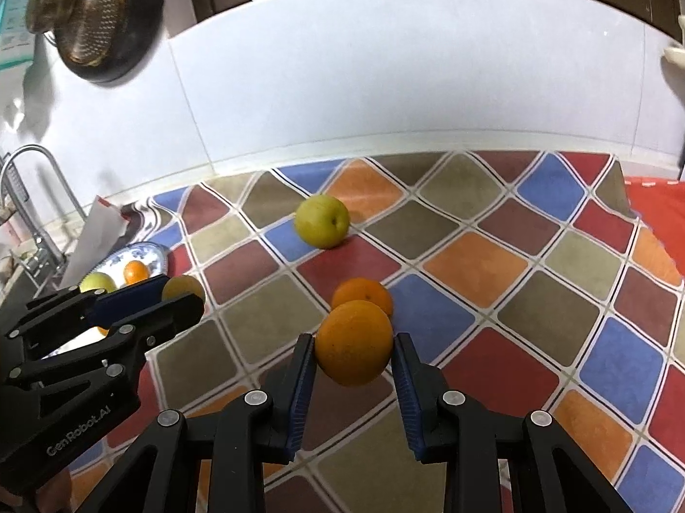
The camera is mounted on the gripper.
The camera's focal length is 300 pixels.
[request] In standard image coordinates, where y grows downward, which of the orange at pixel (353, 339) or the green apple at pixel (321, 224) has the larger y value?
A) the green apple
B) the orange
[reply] B
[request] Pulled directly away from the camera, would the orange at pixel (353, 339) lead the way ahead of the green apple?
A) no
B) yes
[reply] A
